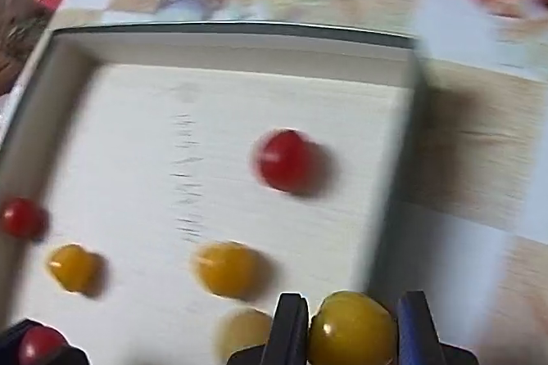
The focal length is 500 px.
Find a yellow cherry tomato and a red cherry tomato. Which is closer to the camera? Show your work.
Yellow cherry tomato: at (354, 335), depth ≈ 11.0 cm
Red cherry tomato: at (286, 158), depth ≈ 18.7 cm
Comparison: 11.0 < 18.7
Closer to the camera: yellow cherry tomato
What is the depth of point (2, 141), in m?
0.227
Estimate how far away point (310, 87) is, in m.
0.218
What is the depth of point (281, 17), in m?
0.240
